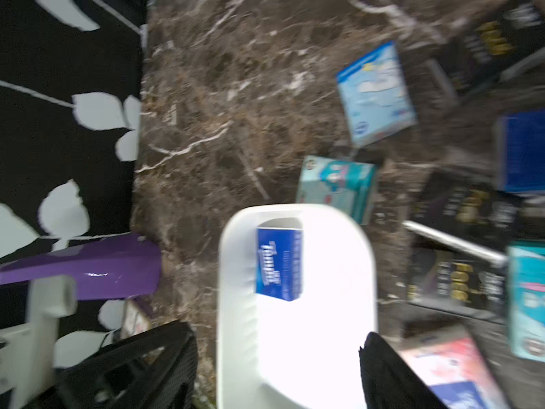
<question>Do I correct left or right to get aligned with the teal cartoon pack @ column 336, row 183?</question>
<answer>Right.</answer>
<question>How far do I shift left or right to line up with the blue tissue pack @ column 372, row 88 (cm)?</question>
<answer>9.0 cm right.</answer>
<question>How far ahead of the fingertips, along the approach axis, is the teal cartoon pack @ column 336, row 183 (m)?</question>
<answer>0.153 m.</answer>
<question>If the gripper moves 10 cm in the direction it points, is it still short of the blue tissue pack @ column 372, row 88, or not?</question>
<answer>Yes.</answer>
